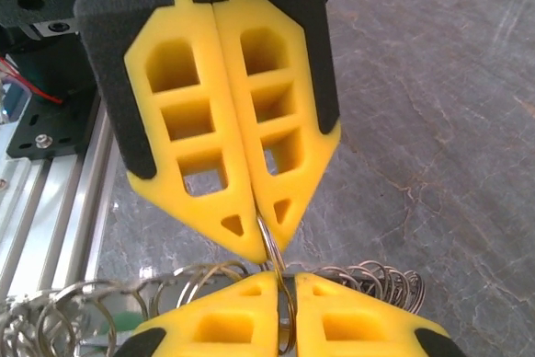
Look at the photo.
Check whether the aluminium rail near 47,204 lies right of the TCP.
no

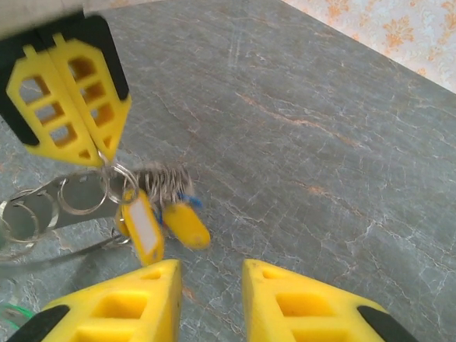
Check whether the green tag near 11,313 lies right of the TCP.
no

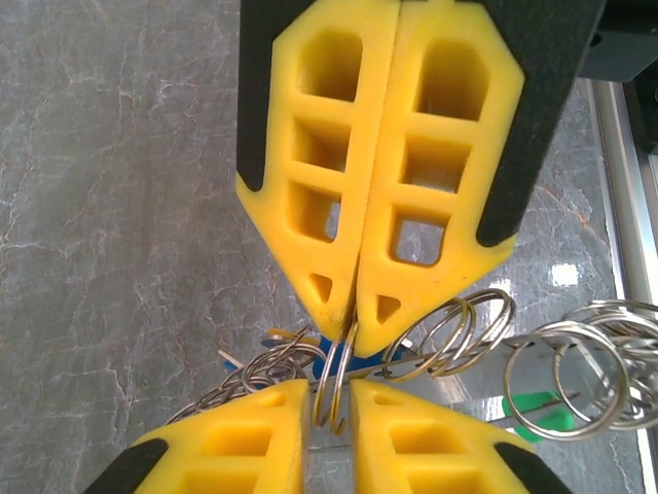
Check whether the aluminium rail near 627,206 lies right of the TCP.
yes

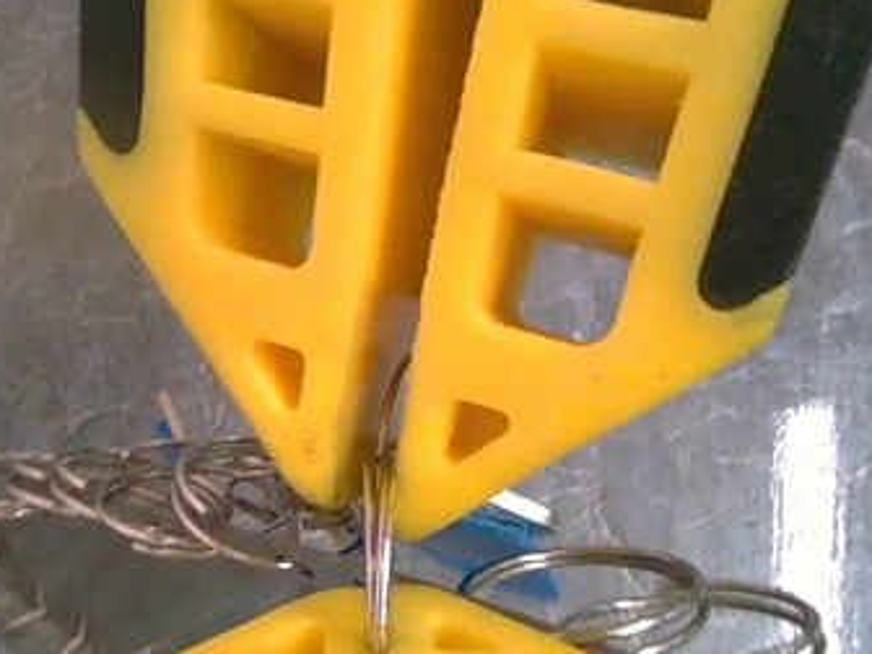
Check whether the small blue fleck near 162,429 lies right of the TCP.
no

